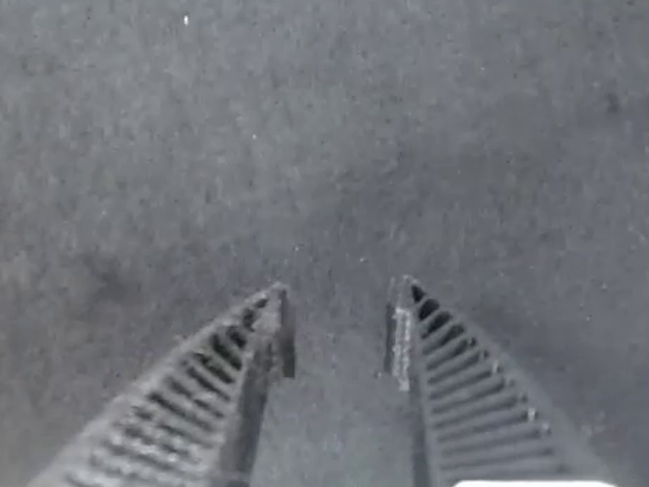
The camera depth at the point at (501, 168) is 5.8 in.
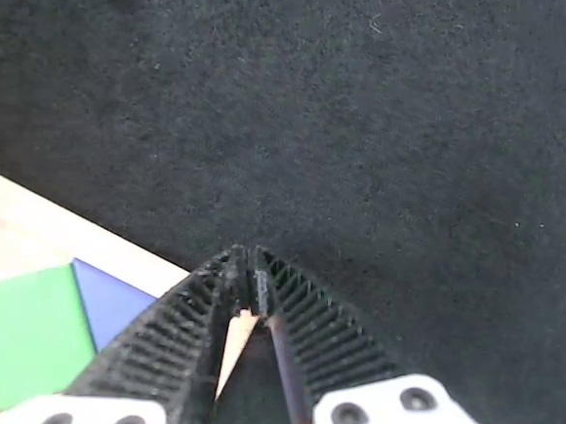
The camera depth at the point at (40, 98) is 5.6 in.
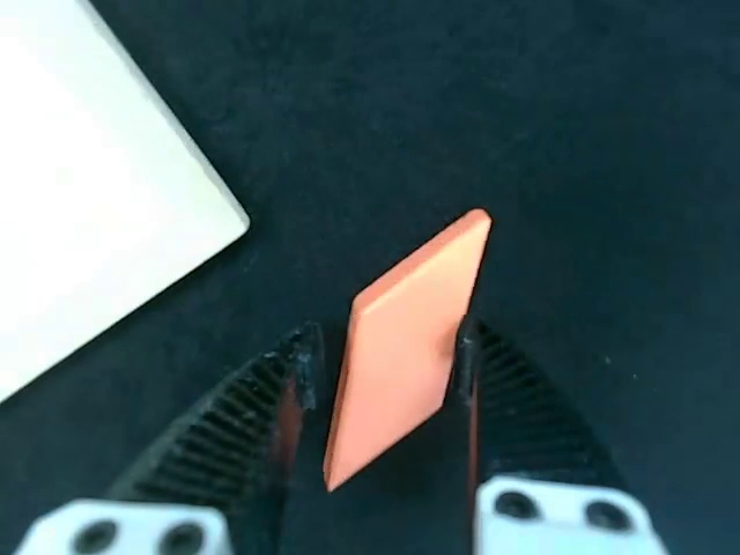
The camera depth at the point at (445, 190) is 4.8 in.
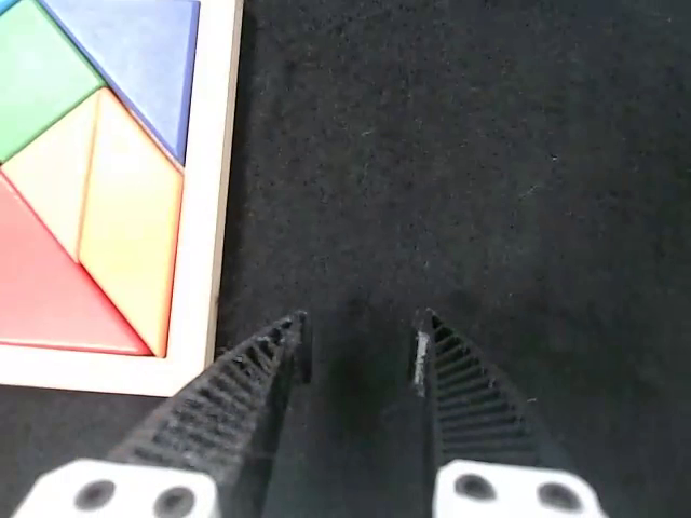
The camera depth at the point at (438, 124) is 6.0 in.
